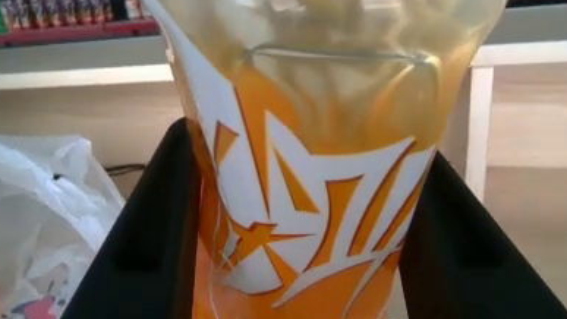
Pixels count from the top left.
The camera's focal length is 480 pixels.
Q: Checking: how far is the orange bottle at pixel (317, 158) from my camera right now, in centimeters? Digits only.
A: 7.9
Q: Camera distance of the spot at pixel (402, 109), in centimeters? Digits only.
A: 7.7
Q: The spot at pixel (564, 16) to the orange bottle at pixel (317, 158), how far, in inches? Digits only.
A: 19.9
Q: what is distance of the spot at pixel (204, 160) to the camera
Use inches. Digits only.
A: 3.6
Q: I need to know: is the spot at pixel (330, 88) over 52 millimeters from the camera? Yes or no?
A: Yes.
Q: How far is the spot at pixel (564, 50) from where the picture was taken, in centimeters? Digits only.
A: 41.6
